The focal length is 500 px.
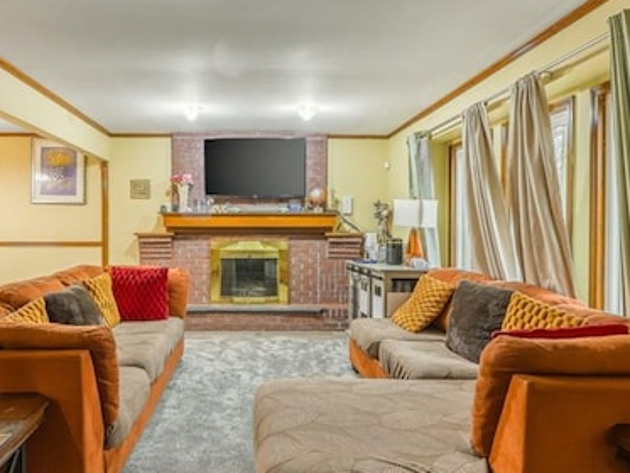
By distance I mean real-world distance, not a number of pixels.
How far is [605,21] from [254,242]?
4.33 metres

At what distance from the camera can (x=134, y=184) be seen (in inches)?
240

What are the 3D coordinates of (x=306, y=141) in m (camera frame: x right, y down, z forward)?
(-0.14, -1.22, 6.33)

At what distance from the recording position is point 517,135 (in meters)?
3.28

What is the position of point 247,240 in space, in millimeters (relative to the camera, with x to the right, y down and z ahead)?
(-877, 50, 6194)

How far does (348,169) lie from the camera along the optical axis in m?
6.51

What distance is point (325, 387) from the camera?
2.31m

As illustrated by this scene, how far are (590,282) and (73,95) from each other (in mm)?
4193

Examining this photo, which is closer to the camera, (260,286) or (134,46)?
(134,46)

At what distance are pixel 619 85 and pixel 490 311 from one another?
4.33 feet

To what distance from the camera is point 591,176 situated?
3.15m

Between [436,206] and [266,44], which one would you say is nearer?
[266,44]

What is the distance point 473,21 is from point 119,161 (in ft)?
15.1

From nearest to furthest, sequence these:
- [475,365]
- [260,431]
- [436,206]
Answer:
[260,431]
[475,365]
[436,206]

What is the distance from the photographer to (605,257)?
3091mm

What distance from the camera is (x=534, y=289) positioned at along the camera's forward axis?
3084 millimetres

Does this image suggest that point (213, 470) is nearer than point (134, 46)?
Yes

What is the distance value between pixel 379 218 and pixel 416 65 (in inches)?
108

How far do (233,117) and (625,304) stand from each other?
3928 mm

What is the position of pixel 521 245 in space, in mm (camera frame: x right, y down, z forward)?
(1282, 56, 3344)

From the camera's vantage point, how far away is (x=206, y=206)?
242 inches

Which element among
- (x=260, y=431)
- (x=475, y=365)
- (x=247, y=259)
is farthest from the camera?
(x=247, y=259)

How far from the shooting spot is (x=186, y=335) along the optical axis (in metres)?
5.42
